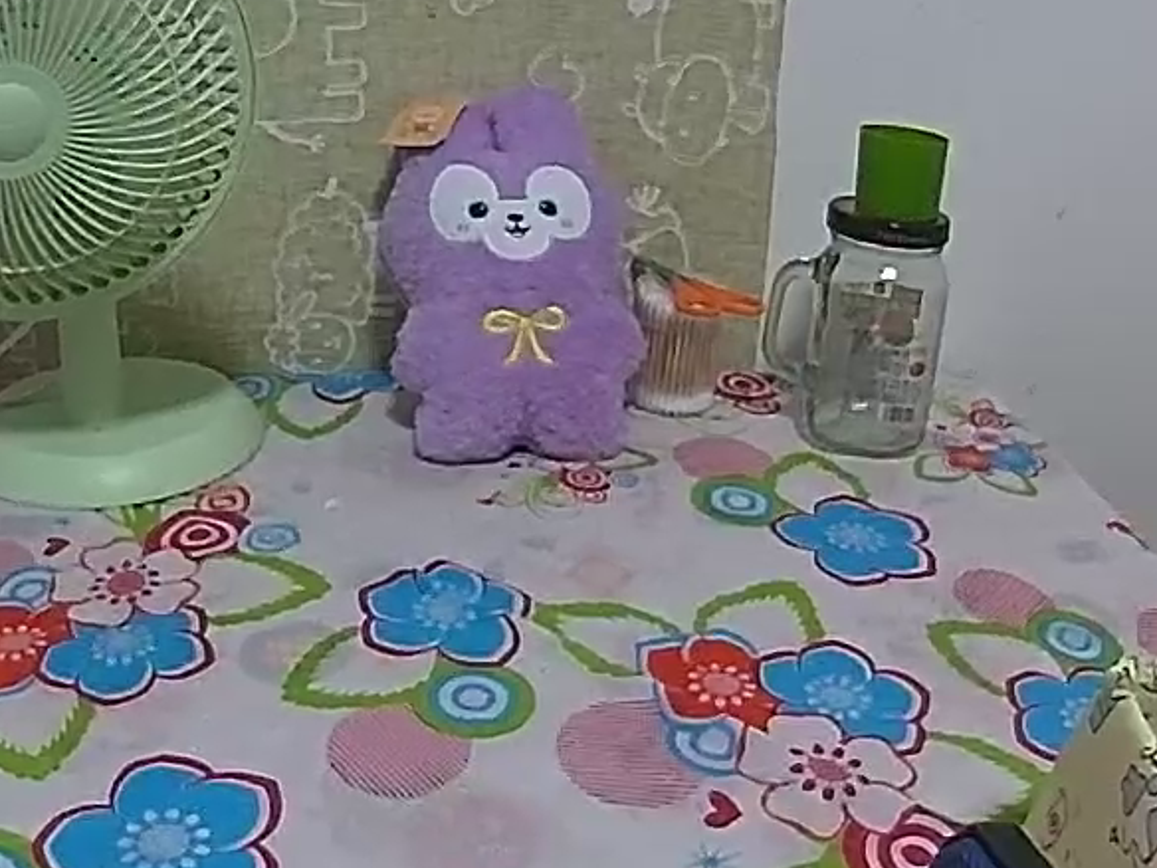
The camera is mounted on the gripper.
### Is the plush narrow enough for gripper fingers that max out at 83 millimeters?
no

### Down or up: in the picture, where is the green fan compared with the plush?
up

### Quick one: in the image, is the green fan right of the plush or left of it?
left

